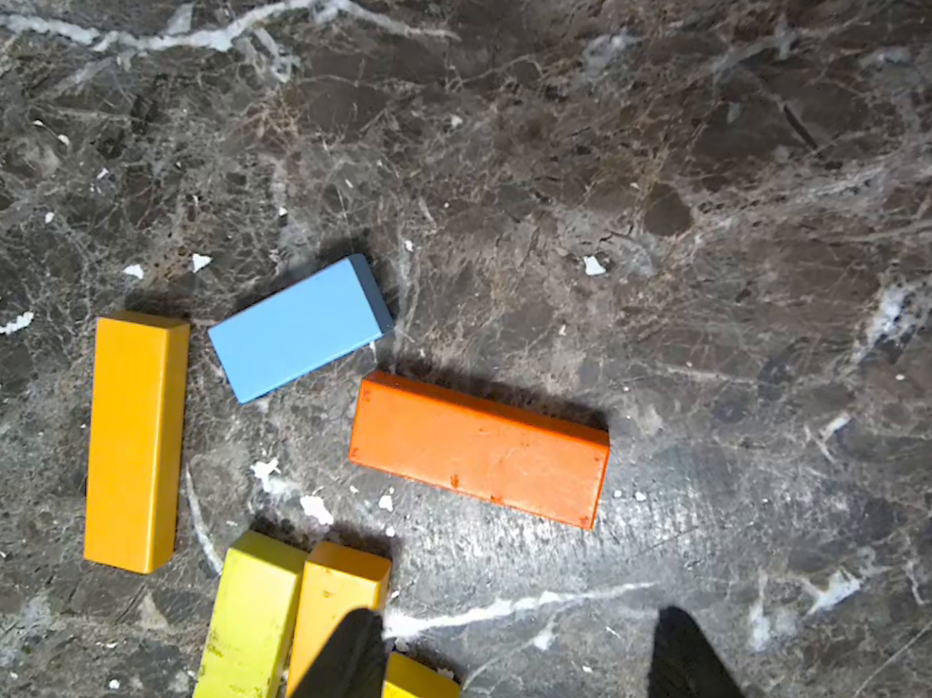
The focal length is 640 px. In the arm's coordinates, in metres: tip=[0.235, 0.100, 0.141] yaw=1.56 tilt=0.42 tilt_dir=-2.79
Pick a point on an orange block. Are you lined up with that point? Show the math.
Orange block: pixel (515, 458)
Going straight down, the gripper lands at: (571, 394)
Offset right in the picture ≈ -0.018 m
Offset up in the picture ≈ -0.018 m
Picture right, in the arm's axes = (cos(yaw), sin(yaw)) = (cos(1.56), sin(1.56)) = (0.011, 1.000)
Picture up, in the arm's axes = (-sin(yaw), cos(yaw)) = (-1.000, 0.011)
Move = offset right × picture right + offset up × picture up = -0.018 × (0.011, 1.000) + (-0.018) × (-1.000, 0.011) = (0.018, -0.018) m
Goal = tip + move = (0.235, 0.100) + (0.018, -0.018) = (0.253, 0.082) m
Length of the move = √(0.018² + (-0.018)²) = 0.025 m
Lined up (within 0.02 m)? 0.025 ≥ 0.02, so no
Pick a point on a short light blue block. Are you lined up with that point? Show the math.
Short light blue block: pixel (326, 316)
Going straight down, the gripper lands at: (571, 394)
Offset right in the picture ≈ -0.083 m
Offset up in the picture ≈ 0.025 m
Picture right, in the arm's axes = (cos(yaw), sin(yaw)) = (cos(1.56), sin(1.56)) = (0.011, 1.000)
Picture up, in the arm's axes = (-sin(yaw), cos(yaw)) = (-1.000, 0.011)
Move = offset right × picture right + offset up × picture up = -0.083 × (0.011, 1.000) + 0.025 × (-1.000, 0.011) = (-0.026, -0.083) m
Goal = tip + move = (0.235, 0.100) + (-0.026, -0.083) = (0.209, 0.017) m
Length of the move = √((-0.026)² + (-0.083)²) = 0.087 m
Lined up (within 0.02 m)? 0.087 ≥ 0.02, so no
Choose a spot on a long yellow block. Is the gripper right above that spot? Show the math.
Long yellow block: pixel (137, 391)
Going straight down, the gripper lands at: (571, 394)
Offset right in the picture ≈ -0.157 m
Offset up in the picture ≈ -0.003 m
Picture right, in the arm's axes = (cos(yaw), sin(yaw)) = (cos(1.56), sin(1.56)) = (0.011, 1.000)
Picture up, in the arm's axes = (-sin(yaw), cos(yaw)) = (-1.000, 0.011)
Move = offset right × picture right + offset up × picture up = -0.157 × (0.011, 1.000) + (-0.003) × (-1.000, 0.011) = (0.001, -0.157) m
Goal = tip + move = (0.235, 0.100) + (0.001, -0.157) = (0.236, -0.057) m
Length of the move = √(0.001² + (-0.157)²) = 0.157 m
Lined up (within 0.02 m)? 0.157 ≥ 0.02, so no
